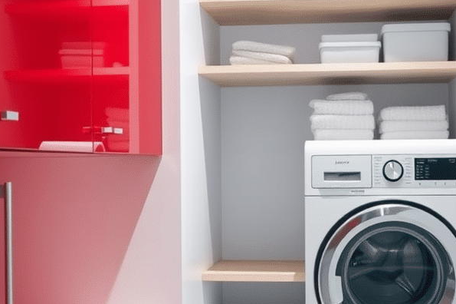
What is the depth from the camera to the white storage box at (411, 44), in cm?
269.7
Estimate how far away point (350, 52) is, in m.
2.67
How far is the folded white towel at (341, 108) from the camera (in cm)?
271.7
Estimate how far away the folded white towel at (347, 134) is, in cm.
270.1
